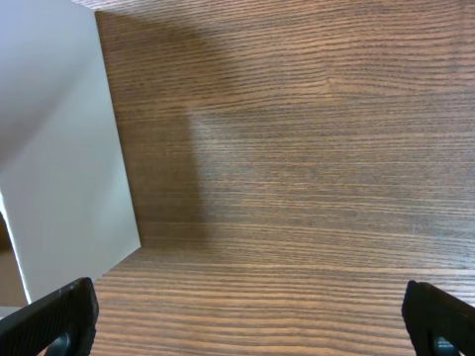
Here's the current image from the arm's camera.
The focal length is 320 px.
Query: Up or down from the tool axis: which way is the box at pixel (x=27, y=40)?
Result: Move up.
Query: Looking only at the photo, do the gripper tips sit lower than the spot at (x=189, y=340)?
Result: No.
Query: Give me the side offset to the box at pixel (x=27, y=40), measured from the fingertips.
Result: 12.8 cm left, approximately.
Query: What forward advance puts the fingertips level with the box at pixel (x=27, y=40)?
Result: It's 11.8 cm.
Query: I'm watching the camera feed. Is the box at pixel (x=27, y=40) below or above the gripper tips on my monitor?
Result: In the photo, the box at pixel (x=27, y=40) is above the gripper tips.
